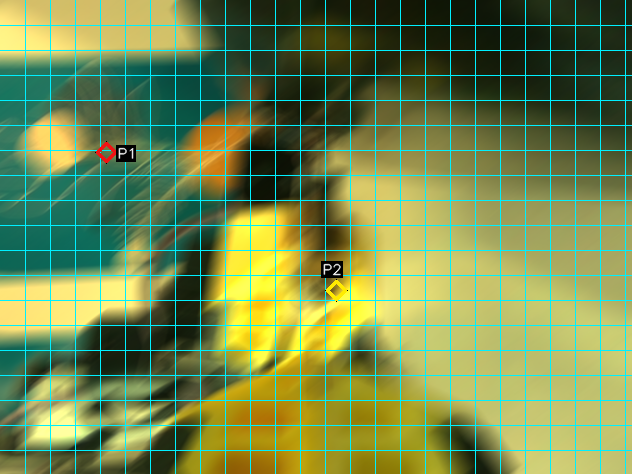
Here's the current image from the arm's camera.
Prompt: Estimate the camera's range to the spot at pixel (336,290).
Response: It's roughly 4.1 inches from the lens.

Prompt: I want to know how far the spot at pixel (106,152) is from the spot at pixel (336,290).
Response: Roughly 30.7 inches in a straight line.

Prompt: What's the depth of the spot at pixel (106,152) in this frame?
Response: The depth is 29.3 inches.

